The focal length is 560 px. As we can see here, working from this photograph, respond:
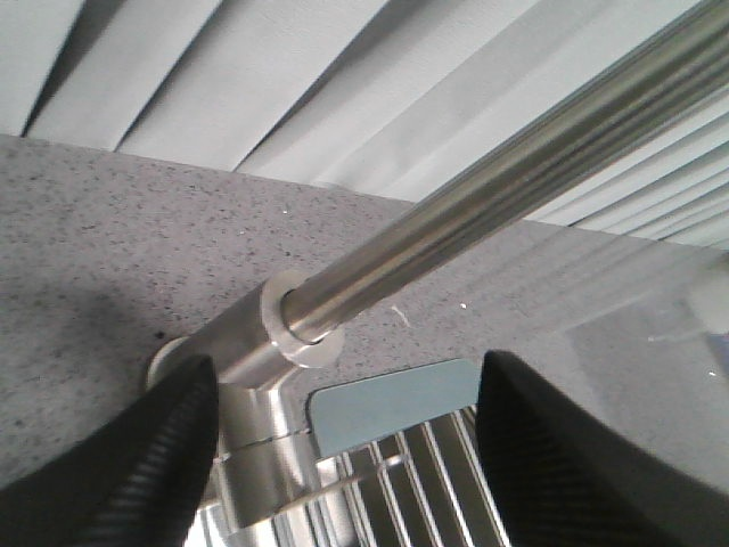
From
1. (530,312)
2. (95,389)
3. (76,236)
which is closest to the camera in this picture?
(95,389)

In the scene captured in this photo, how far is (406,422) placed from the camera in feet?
1.253

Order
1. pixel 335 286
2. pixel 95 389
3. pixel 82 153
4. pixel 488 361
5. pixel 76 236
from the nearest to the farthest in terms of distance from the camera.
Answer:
pixel 488 361
pixel 335 286
pixel 95 389
pixel 76 236
pixel 82 153

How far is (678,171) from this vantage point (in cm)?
73.0

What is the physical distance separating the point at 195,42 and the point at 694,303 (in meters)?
1.137

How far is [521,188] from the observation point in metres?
0.164

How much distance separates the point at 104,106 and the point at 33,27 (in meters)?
0.058

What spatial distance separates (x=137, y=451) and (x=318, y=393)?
265mm

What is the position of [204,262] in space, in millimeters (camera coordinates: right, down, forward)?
(-84, 7, 329)

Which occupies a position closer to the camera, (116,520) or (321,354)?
(116,520)

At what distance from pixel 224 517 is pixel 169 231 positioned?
0.526ft

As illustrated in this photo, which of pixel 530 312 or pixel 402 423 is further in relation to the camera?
pixel 530 312

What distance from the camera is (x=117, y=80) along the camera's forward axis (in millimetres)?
274

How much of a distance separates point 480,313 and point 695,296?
2.746 ft

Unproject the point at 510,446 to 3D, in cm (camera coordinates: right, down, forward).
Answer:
(2.9, 3.5, 10.0)

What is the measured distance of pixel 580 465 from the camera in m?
0.076

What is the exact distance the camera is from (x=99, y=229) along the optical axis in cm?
29.4

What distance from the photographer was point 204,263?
32.8 cm

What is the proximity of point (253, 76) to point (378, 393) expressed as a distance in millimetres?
213

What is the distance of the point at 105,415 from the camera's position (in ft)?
0.836

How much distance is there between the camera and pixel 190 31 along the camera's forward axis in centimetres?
25.8

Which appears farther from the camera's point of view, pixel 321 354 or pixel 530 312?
pixel 530 312

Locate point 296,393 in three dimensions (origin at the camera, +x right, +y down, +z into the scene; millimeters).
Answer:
(-31, 83, 328)
